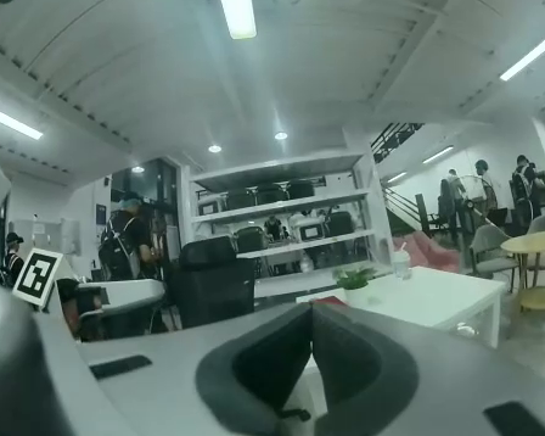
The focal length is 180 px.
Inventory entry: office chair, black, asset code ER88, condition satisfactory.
Query: distance camera the spot at pixel column 364, row 222
Use a full sentence.
Result: From the lens, the spot at pixel column 364, row 222 is about 2.16 metres away.
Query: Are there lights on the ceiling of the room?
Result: Yes, several lights are visible on the ceiling.
Query: How far back from the lens is the spot at pixel column 449, row 67? Use a full sentence.
Result: From the viewpoint of this photo, the spot at pixel column 449, row 67 is 1.24 metres away.
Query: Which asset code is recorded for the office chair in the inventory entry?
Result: ER88
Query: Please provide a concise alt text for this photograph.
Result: A wide-angle view from a gripper shows an indoor space with open shelving, furniture and several people in the background.
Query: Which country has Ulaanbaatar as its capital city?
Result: Ulaanbaatar is the capital city of Mongolia.
Query: Estimate how far from the lens the plant at column 355, row 278 is. Use a full sentence.
Result: The plant at column 355, row 278 sits 0.65 metres from the camera.
Query: Estimate the depth separation of the spot at pixel column 392, row 104 relative to the spot at pixel column 326, row 78. Use a full sentence.
Result: Subtracting the depth of the spot at pixel column 326, row 78 from that of the spot at pixel column 392, row 104 gives 0.35 metres.
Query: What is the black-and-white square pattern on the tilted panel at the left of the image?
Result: A fiducial marker
